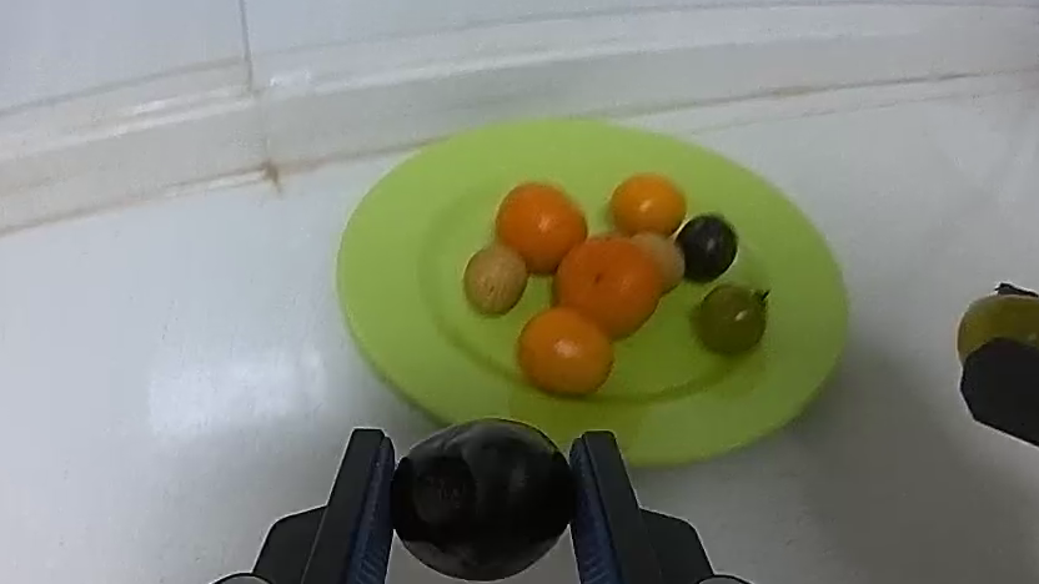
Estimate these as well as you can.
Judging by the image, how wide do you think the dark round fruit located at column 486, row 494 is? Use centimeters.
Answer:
2.6 cm.
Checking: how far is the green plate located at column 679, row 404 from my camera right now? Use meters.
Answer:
0.273 m.
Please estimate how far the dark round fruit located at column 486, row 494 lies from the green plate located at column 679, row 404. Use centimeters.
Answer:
18.5 cm.
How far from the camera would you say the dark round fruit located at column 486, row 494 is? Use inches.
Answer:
4.1 in.
